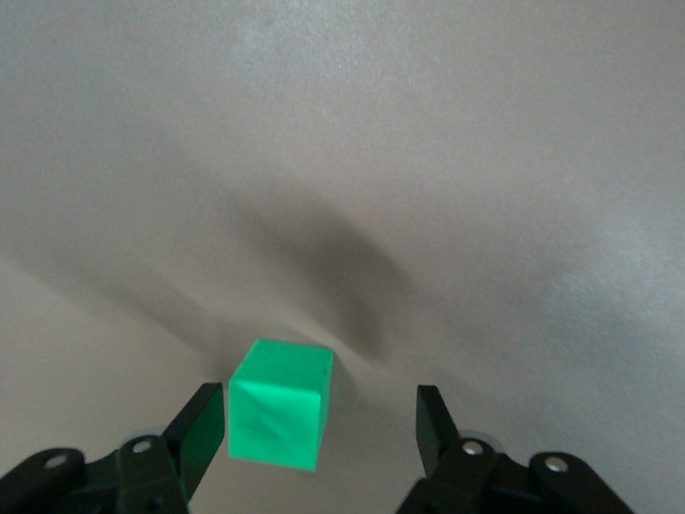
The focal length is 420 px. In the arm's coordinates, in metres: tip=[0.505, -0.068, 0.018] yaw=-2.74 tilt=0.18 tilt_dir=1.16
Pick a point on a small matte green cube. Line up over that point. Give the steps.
Small matte green cube: pixel (282, 404)
Going straight down, the gripper lands at: (319, 418)
Gap right in the picture ~ -0.009 m
Gap up in the picture ~ 0.018 m
Picture right, in the arm's axes = (cos(yaw), sin(yaw)) = (cos(-2.74), sin(-2.74)) = (-0.920, -0.391)
Picture up, in the arm's axes = (-sin(yaw), cos(yaw)) = (0.391, -0.920)
Move = gap right * picture right + gap up * picture up = -0.009 * (-0.920, -0.391) + 0.018 * (0.391, -0.920) = (0.015, -0.013) m
New position = tip + move = (0.505, -0.068) + (0.015, -0.013) = (0.520, -0.081) m
Distance to move = sqrt(0.015**2 + (-0.013)**2) = 0.01985 m
Lined up to begin with (within 0.02 m)? 0.01985 < 0.02, so yes
